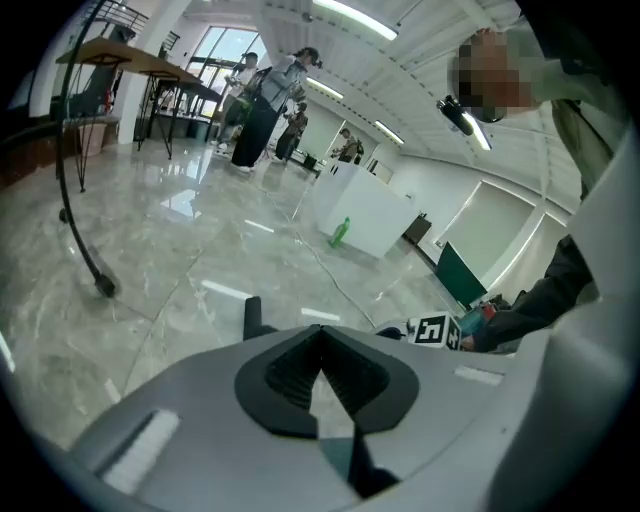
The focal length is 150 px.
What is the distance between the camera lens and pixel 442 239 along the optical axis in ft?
10.63

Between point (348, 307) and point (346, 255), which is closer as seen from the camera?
point (348, 307)

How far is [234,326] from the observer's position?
0.37 meters

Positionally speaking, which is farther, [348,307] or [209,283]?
[348,307]

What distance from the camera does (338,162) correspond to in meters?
1.46

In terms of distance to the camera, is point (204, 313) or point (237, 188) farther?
point (237, 188)

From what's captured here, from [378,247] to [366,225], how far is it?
0.918 ft

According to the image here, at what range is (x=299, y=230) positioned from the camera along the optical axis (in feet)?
3.38

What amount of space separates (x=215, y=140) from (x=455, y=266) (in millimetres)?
4958

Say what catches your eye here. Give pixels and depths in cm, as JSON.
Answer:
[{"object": "nozzle", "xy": [252, 319], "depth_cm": 38.0}]

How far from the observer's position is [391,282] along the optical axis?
1.14m

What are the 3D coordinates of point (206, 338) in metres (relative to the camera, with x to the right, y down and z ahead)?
(-0.290, 0.214, 0.304)

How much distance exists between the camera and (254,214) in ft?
2.92

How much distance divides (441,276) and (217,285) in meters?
3.28

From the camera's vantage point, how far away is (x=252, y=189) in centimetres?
120.0

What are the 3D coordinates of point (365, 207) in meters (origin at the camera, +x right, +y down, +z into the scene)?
(0.346, -0.362, 1.087)

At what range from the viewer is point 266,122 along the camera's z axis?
3.976 feet

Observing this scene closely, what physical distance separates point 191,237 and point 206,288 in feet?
0.87
